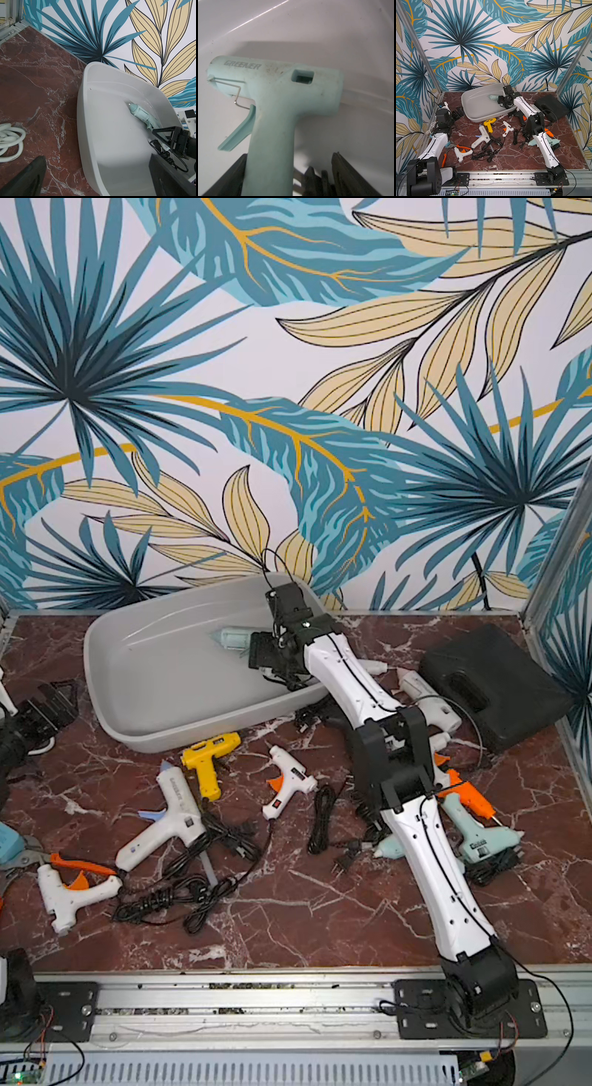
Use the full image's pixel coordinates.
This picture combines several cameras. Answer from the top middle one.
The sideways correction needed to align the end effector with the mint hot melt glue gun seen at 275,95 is 1.2 centimetres left.
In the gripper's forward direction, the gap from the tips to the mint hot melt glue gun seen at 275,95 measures 1.4 centimetres.
